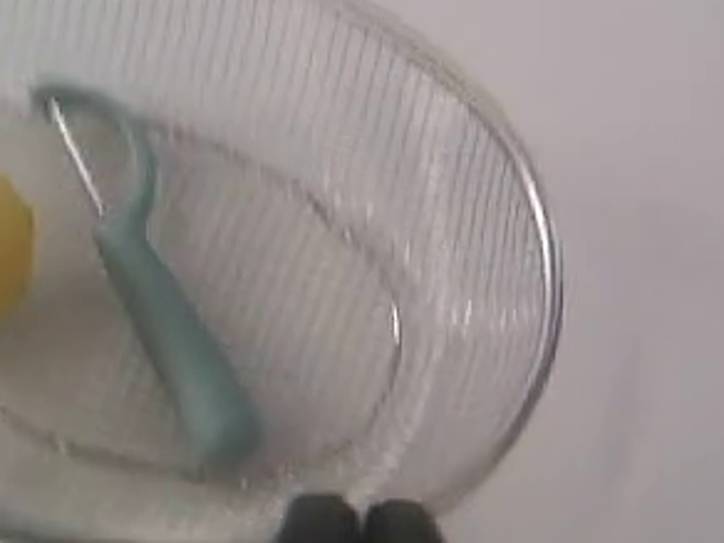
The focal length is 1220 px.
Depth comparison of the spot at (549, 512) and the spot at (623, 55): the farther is the spot at (623, 55).
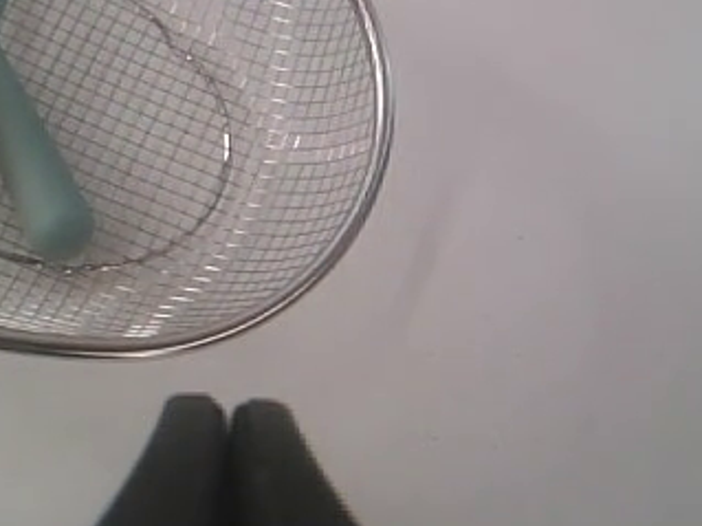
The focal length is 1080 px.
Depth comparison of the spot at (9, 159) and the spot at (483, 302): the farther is the spot at (483, 302).
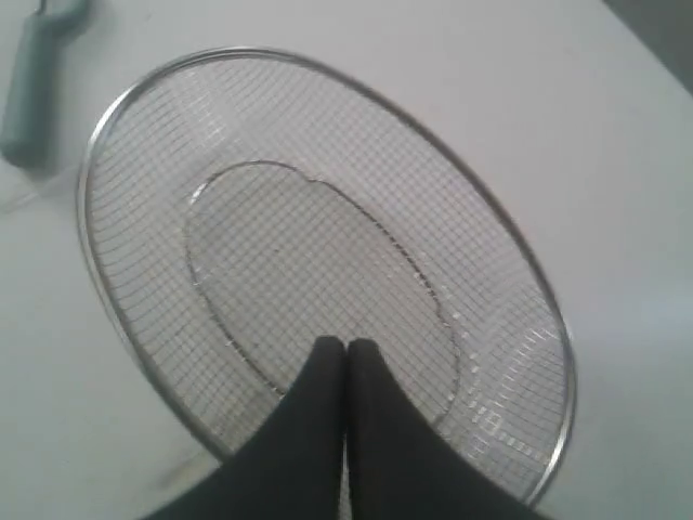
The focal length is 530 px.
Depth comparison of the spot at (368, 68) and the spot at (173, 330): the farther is the spot at (368, 68).
